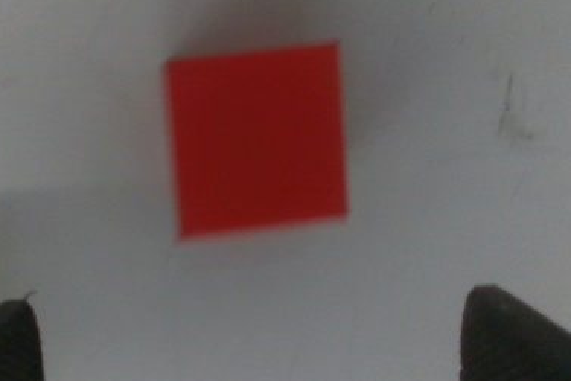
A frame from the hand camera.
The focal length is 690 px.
[request] Estimate the distance between the camera and the red cube. (Unit: centimeters) Return JSON.
[reply] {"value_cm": 20.5}
[request] In the real world, how wide is the red cube? (Unit: centimeters) Return JSON.
[reply] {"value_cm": 5.4}
